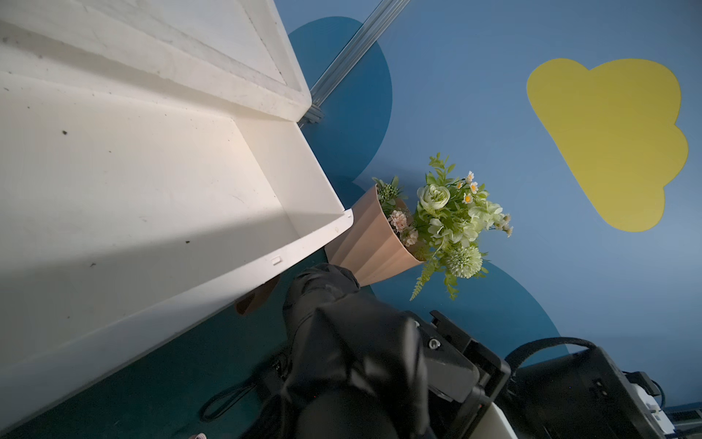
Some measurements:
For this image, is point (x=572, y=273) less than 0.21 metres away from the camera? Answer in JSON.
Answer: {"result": false}
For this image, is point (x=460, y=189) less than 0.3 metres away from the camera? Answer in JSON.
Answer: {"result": false}
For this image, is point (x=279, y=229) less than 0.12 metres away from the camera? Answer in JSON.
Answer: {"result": false}
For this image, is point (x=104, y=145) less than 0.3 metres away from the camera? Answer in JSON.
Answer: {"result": true}
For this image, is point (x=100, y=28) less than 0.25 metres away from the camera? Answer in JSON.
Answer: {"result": true}
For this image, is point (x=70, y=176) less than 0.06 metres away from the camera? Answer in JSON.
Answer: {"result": false}
